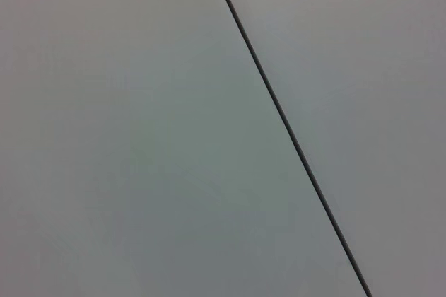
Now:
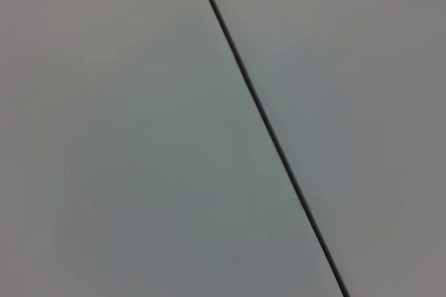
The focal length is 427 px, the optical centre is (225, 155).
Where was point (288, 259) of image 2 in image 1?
out of view
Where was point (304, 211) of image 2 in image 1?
[353, 268]
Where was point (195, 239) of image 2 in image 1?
[258, 291]
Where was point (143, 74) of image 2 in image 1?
[213, 150]
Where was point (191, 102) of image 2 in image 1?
[252, 172]
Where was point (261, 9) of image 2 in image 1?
[310, 95]
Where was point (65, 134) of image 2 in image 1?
[151, 199]
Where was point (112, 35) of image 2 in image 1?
[189, 118]
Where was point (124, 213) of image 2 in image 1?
[197, 266]
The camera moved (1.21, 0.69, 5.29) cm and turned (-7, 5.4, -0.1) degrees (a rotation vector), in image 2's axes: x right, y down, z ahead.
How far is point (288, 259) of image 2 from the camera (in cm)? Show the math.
In image 1: out of view, so can't triangulate
Estimated depth: about 25.6 cm
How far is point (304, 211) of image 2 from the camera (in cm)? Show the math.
In image 1: (353, 268)
Lens distortion: small
With the camera's turn undone = (353, 268) rotated by (7, -5.4, 0.1) degrees = (308, 212)
Shift in x = 308 - 304 = 4 px, too small to triangulate
Estimated depth: about 26.1 cm
